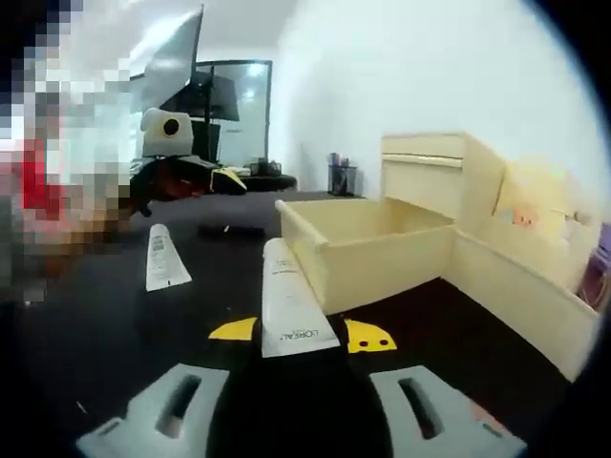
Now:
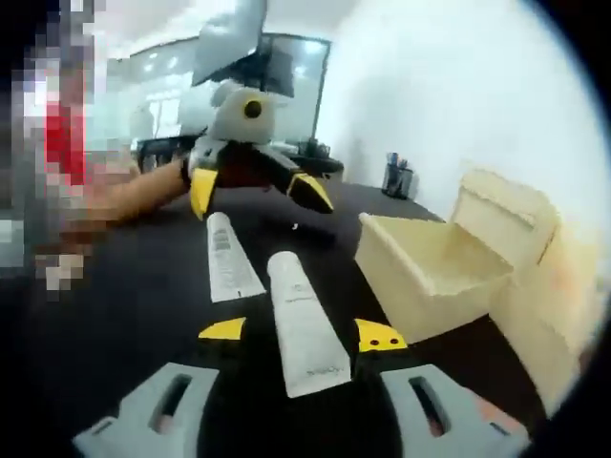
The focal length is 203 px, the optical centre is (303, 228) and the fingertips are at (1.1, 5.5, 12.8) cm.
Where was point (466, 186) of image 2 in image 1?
[387, 157]
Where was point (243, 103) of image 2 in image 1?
[162, 123]
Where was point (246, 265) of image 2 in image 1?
[177, 261]
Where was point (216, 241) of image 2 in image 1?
[153, 245]
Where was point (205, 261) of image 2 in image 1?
[146, 264]
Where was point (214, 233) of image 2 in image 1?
[152, 239]
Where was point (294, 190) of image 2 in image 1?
[215, 183]
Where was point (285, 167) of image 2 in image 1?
[205, 167]
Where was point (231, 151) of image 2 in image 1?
[157, 164]
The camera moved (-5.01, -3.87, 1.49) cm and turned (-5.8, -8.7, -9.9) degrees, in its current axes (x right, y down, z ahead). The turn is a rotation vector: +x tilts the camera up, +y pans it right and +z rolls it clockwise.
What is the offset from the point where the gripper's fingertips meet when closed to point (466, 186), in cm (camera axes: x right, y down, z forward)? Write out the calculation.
Match in image 1: (387, 157)
Lens distortion: too large to triangulate
Depth ≈ 19.7 cm
Right of the camera ≈ 21.4 cm
Down from the camera ≈ -5.5 cm
Offset = (right, down, depth) - fingertips = (21.4, -5.5, 19.7) - (1.1, 5.5, 12.8) = (20.3, -11.0, 6.9) cm
Is that point where the fingertips would close? no
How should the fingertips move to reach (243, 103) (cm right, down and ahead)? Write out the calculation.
Match in image 1: (162, 123)
Lens distortion: too large to triangulate
Depth ≈ 18.3 cm
Right of the camera ≈ -6.5 cm
Down from the camera ≈ -13.6 cm
Offset = (right, down, depth) - fingertips = (-6.5, -13.6, 18.3) - (1.1, 5.5, 12.8) = (-7.6, -19.1, 5.5) cm
Is that point where the fingertips would close? no
